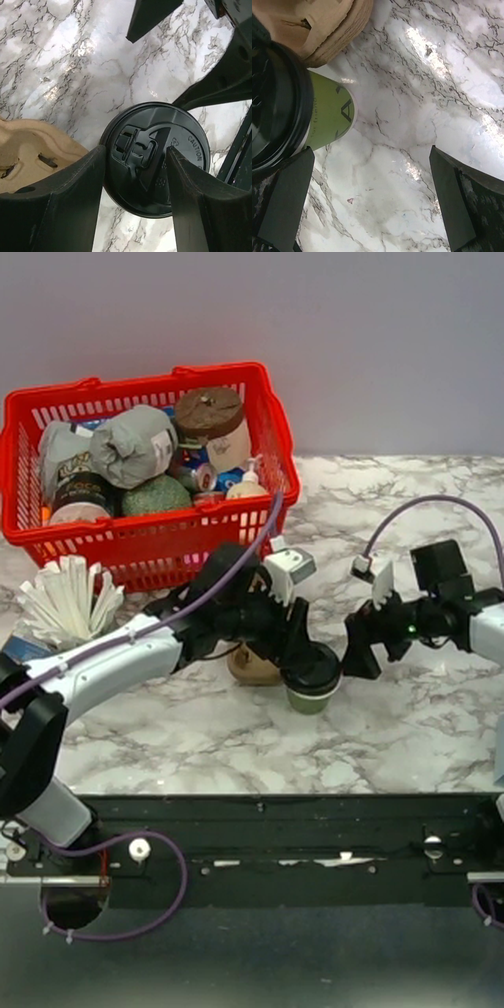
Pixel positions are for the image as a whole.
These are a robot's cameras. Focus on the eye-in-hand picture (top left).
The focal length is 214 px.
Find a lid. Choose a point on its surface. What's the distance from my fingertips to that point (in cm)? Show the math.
Where the fingertips would meet: at (135, 151), depth ≈ 14.9 cm
Lid: at (187, 138), depth ≈ 16.4 cm
Forward = object depth - fingertip depth = 16.4 - 14.9 = 1.5 cm
Right of the fingertips ≈ 3.9 cm
Down from the fingertips ≈ -0.8 cm
Distance = √(forward² + right² + down²) = √(1.5² + 3.9² + (-0.8)²) = 4.3 cm
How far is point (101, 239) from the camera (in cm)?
25.4
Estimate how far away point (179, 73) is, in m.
0.315
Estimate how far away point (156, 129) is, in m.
0.158
